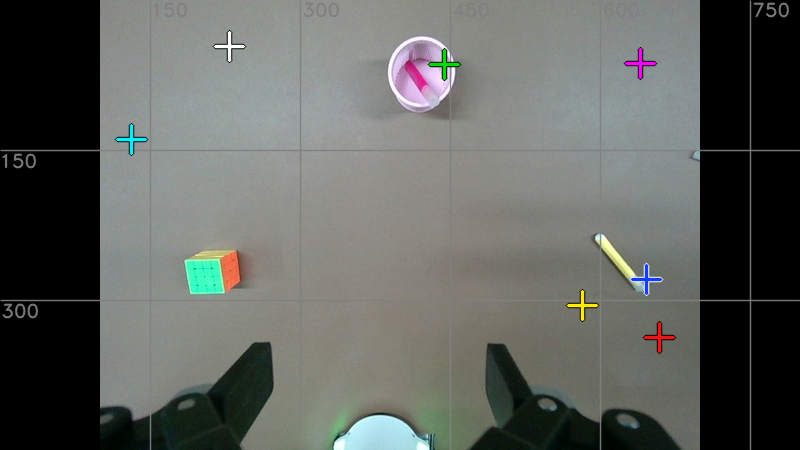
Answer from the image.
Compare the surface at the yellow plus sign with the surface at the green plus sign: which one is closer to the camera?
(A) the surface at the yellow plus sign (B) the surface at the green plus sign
B
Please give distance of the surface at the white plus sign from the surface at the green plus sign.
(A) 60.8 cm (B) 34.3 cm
B
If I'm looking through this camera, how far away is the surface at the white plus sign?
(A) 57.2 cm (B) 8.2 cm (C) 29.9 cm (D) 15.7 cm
A
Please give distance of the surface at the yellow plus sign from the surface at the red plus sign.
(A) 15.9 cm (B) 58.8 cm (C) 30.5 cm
A
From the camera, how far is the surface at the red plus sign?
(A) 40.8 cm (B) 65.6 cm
B
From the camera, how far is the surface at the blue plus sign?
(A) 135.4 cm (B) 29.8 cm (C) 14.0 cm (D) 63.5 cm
D
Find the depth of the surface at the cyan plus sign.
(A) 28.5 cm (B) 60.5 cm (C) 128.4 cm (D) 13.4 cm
B
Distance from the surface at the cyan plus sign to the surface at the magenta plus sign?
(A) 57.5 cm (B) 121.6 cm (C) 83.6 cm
C
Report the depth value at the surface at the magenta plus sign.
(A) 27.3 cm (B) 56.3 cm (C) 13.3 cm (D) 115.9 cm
B
